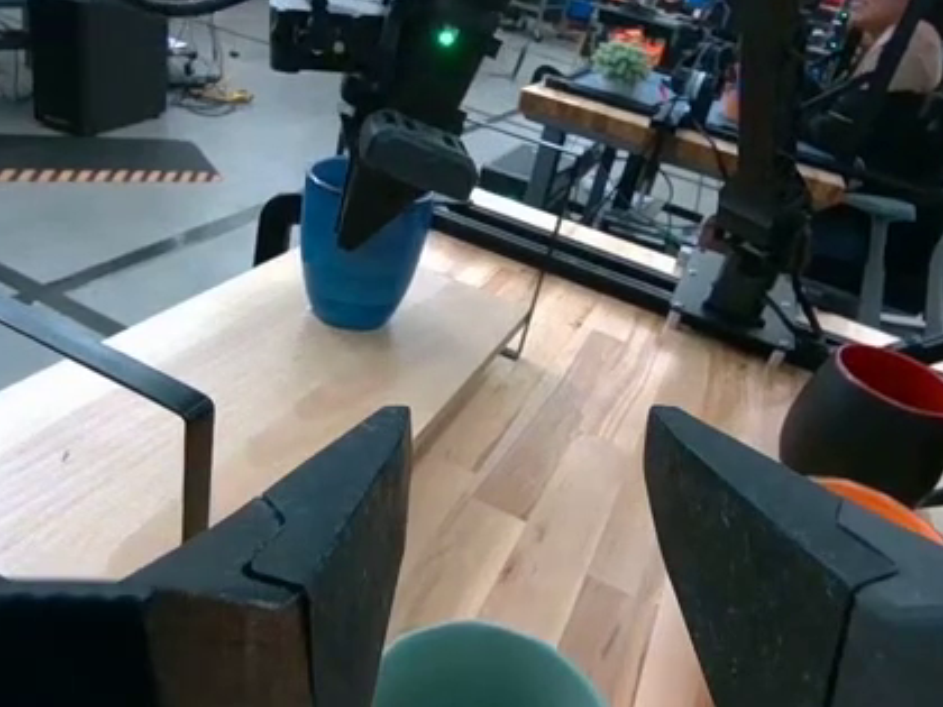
the blue mug at [360, 277] camera range ... 481 mm
required lateral move for the blue mug at [360, 277] ... left
forward distance from fingertips along the gripper's axis to the dark mug at [874, 427] ... 313 mm
